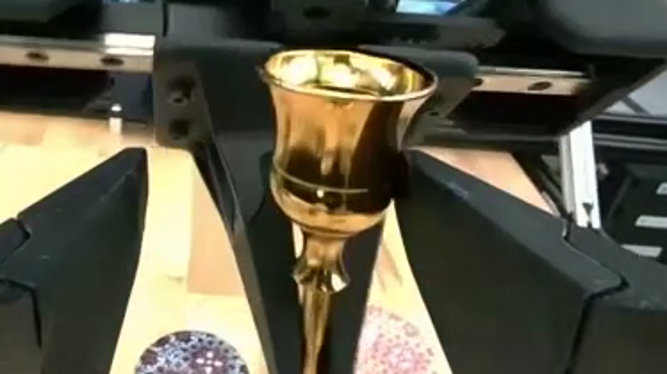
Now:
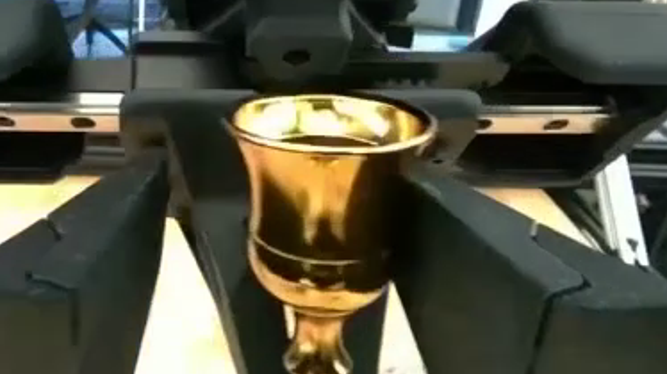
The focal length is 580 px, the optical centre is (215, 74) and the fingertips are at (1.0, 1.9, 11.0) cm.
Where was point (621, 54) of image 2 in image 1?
[606, 28]
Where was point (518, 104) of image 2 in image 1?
[508, 66]
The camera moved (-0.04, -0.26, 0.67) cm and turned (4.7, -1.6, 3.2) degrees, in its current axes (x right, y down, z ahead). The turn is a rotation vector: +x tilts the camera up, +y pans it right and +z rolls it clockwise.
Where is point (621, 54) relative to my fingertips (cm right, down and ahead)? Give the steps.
Match in image 1: (606, 28)
Lens distortion: small
With the camera's turn undone = (606, 28) rotated by (-4.7, 1.6, -3.2) degrees = (626, 53)
Disparity in x = 626 - 621 = 5 px, too small to triangulate
Depth by eye ≈ 12.7 cm
Right of the camera = (x - centre x) · depth / focal length = (621 - 215) · 12.7 / 580 = 8.9 cm
Down from the camera = (y - centre y) · depth / focal length = (54 - 74) · 12.7 / 580 = -0.4 cm
Offset = (right, down, depth) - fingertips = (8.9, -0.4, 12.7) - (1.0, 1.9, 11.0) = (7.9, -2.3, 1.7) cm
If I closed now, would that point be between the fingertips? no
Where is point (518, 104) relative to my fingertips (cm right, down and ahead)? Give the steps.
Match in image 1: (508, 66)
Lens distortion: too large to triangulate
Depth by eye ≈ 14.3 cm
Right of the camera = (x - centre x) · depth / focal length = (518 - 215) · 14.3 / 580 = 7.5 cm
Down from the camera = (y - centre y) · depth / focal length = (104 - 74) · 14.3 / 580 = 0.7 cm
Offset = (right, down, depth) - fingertips = (7.5, 0.7, 14.3) - (1.0, 1.9, 11.0) = (6.5, -1.2, 3.3) cm
If I closed now, would that point be between the fingertips? no
